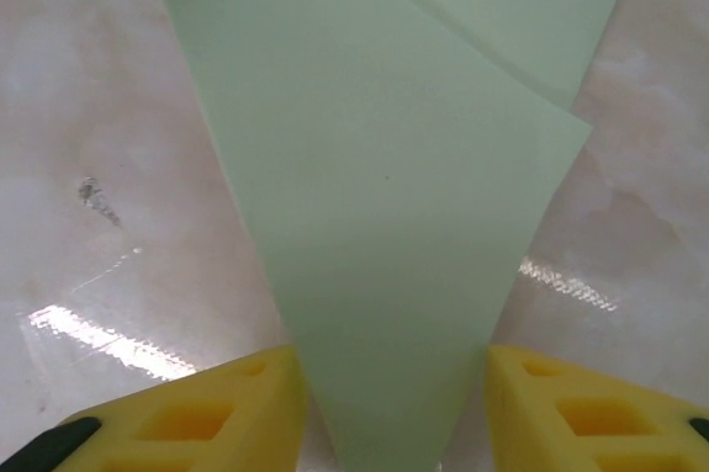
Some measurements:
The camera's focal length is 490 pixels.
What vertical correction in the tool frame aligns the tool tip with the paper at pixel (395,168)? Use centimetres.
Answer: up: 2.9cm
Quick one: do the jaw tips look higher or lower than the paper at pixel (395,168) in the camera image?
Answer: lower
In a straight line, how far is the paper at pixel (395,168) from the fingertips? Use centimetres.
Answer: 4.2cm
